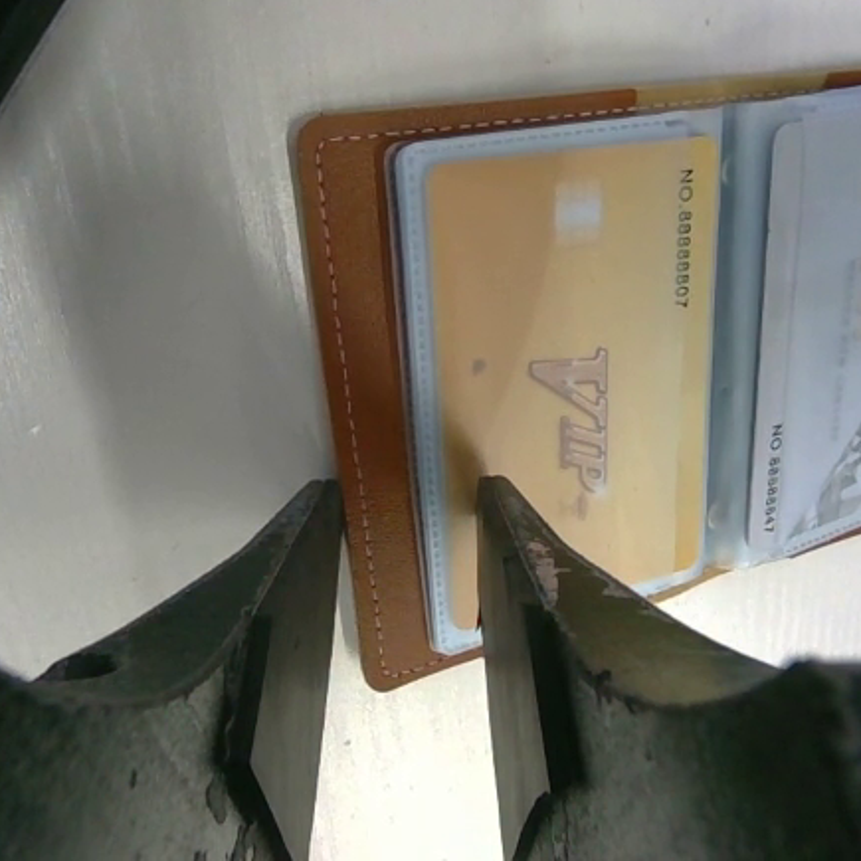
Question: Distance from the jaw tips to the brown card holder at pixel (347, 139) along the approach axis?
Answer: Something like 1.2 inches.

Question: Sideways distance, fingertips to the brown card holder?
Answer: Maybe 0.3 inches left.

